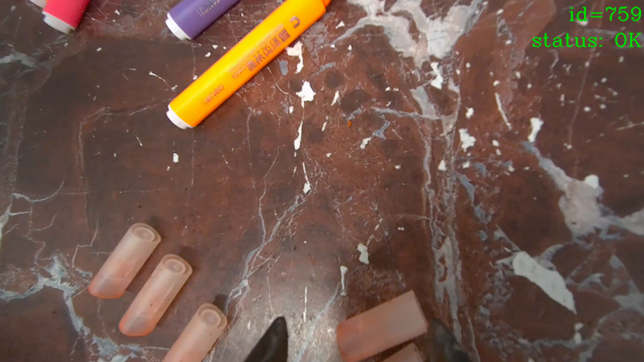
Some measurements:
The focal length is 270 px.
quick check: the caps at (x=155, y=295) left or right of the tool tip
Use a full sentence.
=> Compared with the jaws, the caps at (x=155, y=295) is off to the left.
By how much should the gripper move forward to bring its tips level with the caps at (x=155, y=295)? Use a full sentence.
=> The approach depth from the fingertips to the caps at (x=155, y=295) is about 3.4 centimeters.
